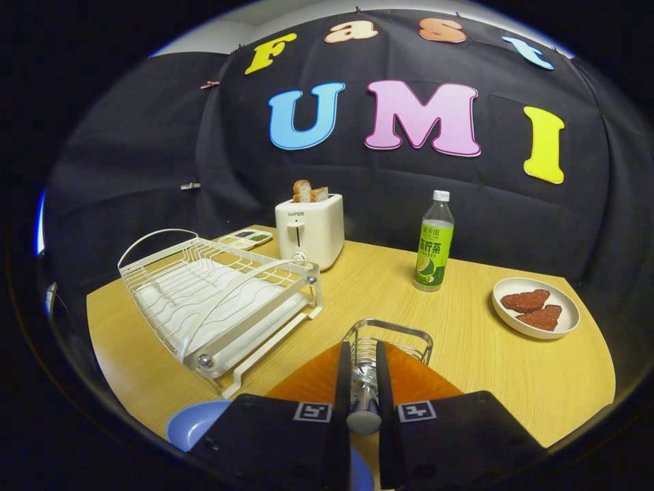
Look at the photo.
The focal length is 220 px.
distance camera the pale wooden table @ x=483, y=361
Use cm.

About 19.8 centimeters

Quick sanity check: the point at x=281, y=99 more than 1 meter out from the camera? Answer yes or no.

No

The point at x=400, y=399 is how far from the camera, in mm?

About 67 millimeters

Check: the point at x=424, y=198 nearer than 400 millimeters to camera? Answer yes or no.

No

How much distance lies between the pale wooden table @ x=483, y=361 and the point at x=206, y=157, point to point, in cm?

About 123.5 centimeters

